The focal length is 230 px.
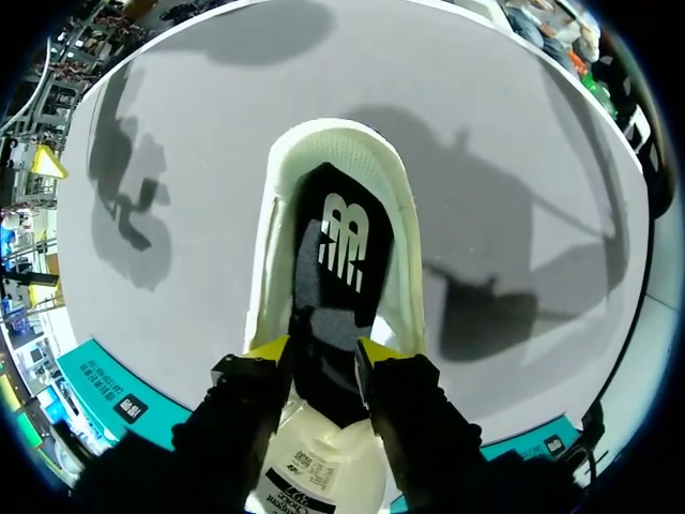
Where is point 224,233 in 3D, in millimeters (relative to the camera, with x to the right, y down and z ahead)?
(-101, -20, 193)

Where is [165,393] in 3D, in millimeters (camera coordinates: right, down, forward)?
(-288, 237, 251)

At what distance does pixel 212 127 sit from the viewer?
0.177 metres

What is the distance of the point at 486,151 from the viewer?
156 mm

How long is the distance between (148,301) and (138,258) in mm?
57

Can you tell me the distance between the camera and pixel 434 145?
16.2 cm

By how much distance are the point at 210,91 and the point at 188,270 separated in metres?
0.197

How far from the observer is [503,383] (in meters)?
0.190

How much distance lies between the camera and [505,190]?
0.159 m

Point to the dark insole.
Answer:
(343, 246)

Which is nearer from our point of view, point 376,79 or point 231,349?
point 376,79

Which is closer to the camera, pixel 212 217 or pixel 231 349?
pixel 212 217

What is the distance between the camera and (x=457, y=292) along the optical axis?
0.180m

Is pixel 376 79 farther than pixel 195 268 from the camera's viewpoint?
No

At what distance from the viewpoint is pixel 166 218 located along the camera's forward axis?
7.77 inches

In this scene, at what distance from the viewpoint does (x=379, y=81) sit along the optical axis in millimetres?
156

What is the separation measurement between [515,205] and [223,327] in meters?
0.317

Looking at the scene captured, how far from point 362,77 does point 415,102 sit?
53 millimetres
